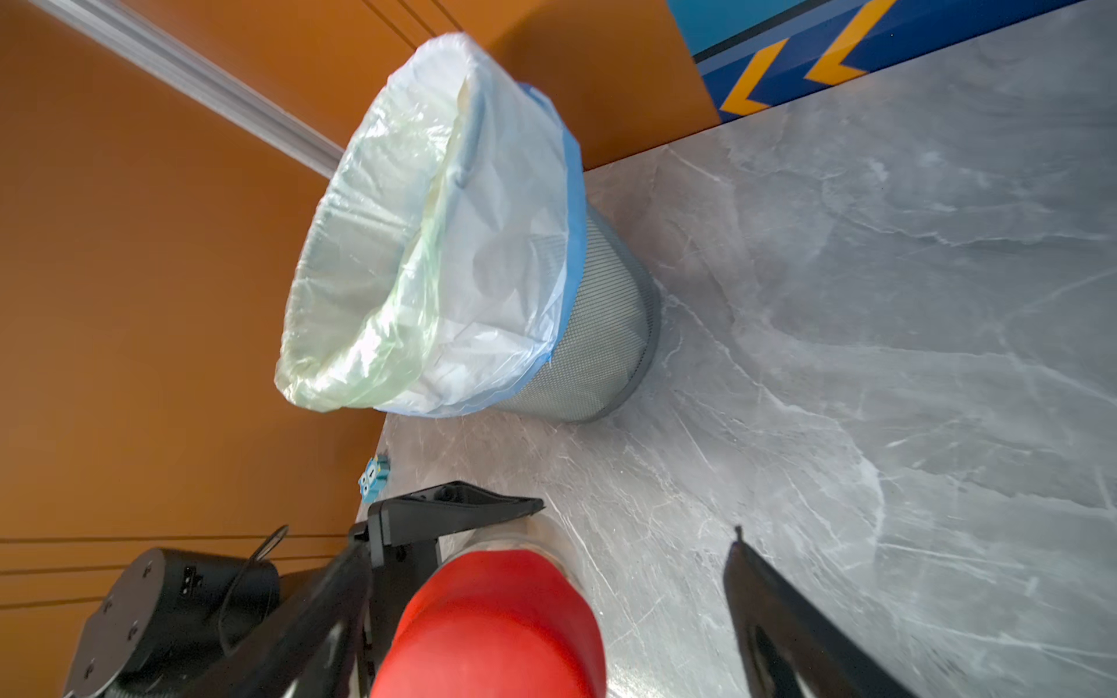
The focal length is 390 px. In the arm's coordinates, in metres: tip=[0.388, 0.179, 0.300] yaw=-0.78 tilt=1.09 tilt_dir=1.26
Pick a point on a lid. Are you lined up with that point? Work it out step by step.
Lid: at (495, 623)
Spot straight below the gripper: (800, 553)
Gap right in the image ≈ -0.022 m
Gap up in the image ≈ -0.013 m
Image right, in the arm's axes = (cos(yaw), sin(yaw)) = (cos(-0.78), sin(-0.78)) = (0.711, -0.703)
Image up, in the arm's axes = (-sin(yaw), cos(yaw)) = (0.703, 0.711)
Move = gap right * image right + gap up * image up = -0.022 * (0.711, -0.703) + (-0.013) * (0.703, 0.711) = (-0.025, 0.006) m
Goal = tip + move = (0.388, 0.179) + (-0.025, 0.006) = (0.363, 0.185) m
Length of the move = sqrt((-0.025)^2 + 0.006^2) = 0.026 m
Lined up (within 0.02 m)? 0.026 >= 0.02, so no
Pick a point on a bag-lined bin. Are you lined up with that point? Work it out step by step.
Bag-lined bin: at (461, 242)
Spot straight below the gripper: (800, 553)
Gap right in the image ≈ -0.075 m
Gap up in the image ≈ 0.140 m
Image right, in the arm's axes = (cos(yaw), sin(yaw)) = (cos(-0.78), sin(-0.78)) = (0.711, -0.703)
Image up, in the arm's axes = (-sin(yaw), cos(yaw)) = (0.703, 0.711)
Move = gap right * image right + gap up * image up = -0.075 * (0.711, -0.703) + 0.140 * (0.703, 0.711) = (0.045, 0.152) m
Goal = tip + move = (0.388, 0.179) + (0.045, 0.152) = (0.433, 0.331) m
Length of the move = sqrt(0.045^2 + 0.152^2) = 0.159 m
Lined up (within 0.02 m)? 0.159 >= 0.02, so no
